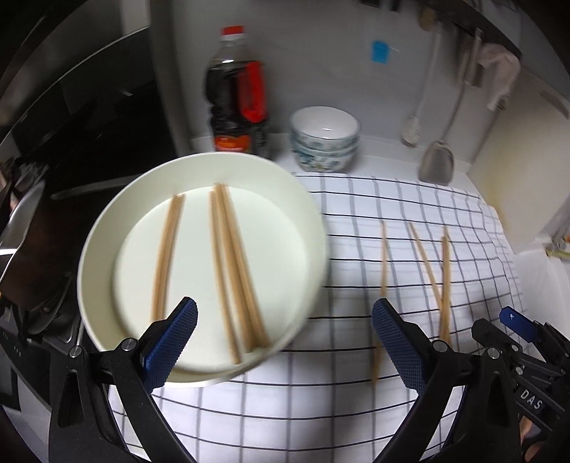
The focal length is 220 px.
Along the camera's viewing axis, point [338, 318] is 237 millimeters out.
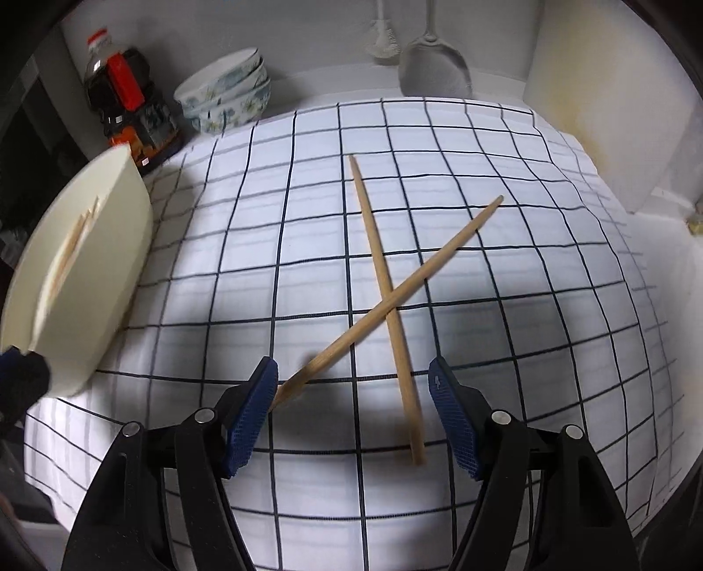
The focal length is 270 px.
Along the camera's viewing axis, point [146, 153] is 246 millimeters out.
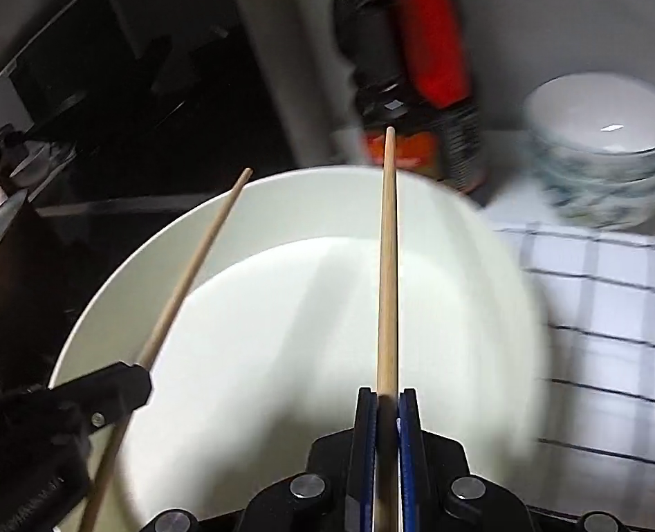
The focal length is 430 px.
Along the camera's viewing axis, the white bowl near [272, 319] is 287 millimeters out.
